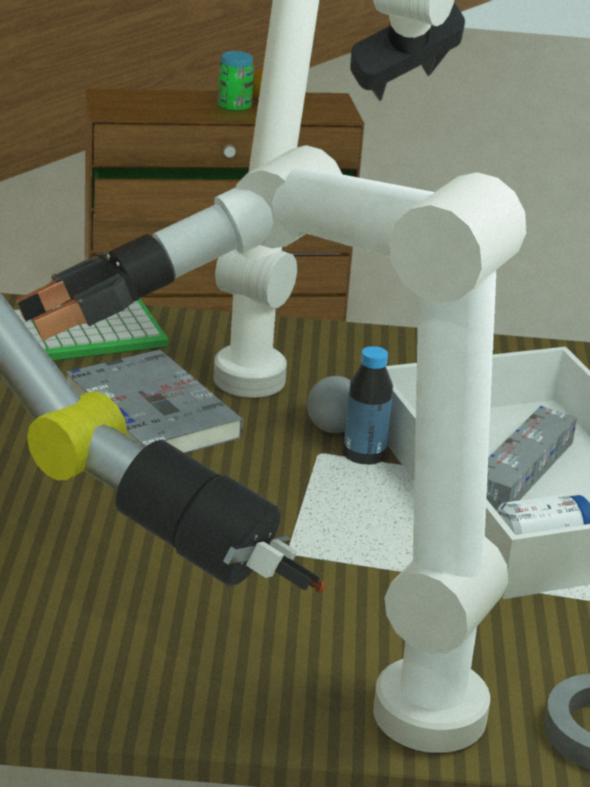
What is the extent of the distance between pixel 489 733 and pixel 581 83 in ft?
14.468

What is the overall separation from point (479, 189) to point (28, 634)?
2.134 feet

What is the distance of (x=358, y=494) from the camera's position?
192.3 centimetres

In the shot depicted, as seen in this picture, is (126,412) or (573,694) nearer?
(573,694)

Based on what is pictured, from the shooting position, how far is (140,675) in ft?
5.293

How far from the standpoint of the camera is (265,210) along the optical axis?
5.493 feet

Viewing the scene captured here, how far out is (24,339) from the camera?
1.510 metres

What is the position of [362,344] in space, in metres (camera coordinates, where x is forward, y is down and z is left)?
(2.252, -0.065, -0.090)

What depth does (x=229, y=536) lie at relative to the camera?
4.626ft

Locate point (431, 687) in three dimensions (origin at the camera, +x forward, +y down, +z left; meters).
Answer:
(1.533, 0.268, -0.124)

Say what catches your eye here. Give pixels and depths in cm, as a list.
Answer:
- bottle [369, 409]: 194.4 cm
- ball [329, 403]: 199.9 cm

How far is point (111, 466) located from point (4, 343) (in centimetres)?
15.2

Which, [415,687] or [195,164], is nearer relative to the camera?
[415,687]

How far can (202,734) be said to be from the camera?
154.6 cm

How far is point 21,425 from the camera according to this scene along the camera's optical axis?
6.583ft

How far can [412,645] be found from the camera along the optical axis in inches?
59.25

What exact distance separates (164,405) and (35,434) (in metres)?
0.538

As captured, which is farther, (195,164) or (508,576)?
(195,164)
